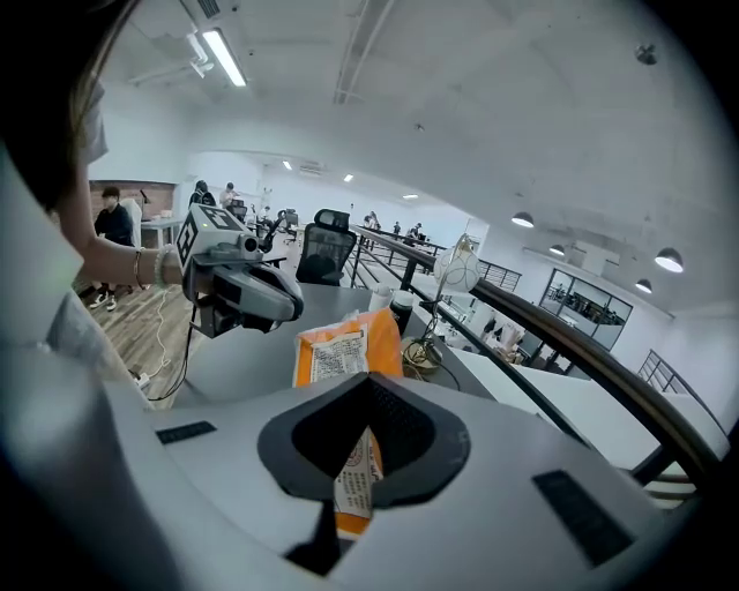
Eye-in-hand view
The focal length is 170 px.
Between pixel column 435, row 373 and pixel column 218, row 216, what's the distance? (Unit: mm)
610

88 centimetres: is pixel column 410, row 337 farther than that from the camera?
No.

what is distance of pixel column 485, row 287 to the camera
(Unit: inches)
23.5

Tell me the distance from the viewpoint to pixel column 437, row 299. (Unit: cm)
40.7

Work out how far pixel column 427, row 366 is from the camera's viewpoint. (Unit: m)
0.479

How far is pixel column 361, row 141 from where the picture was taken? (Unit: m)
2.681

